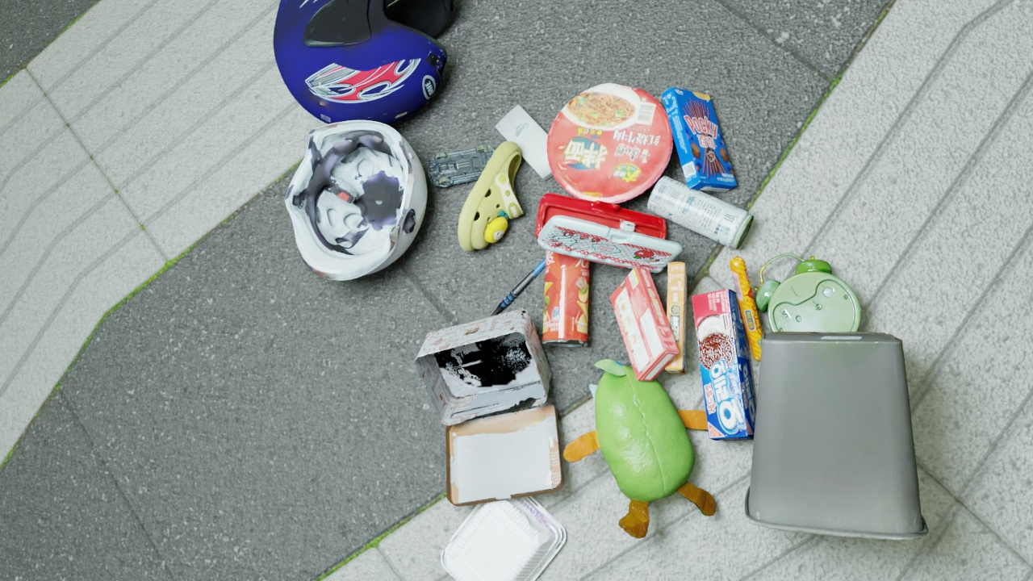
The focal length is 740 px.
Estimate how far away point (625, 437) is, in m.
1.076
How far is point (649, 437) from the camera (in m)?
0.991
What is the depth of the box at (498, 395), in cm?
110.0
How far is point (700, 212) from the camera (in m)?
1.061
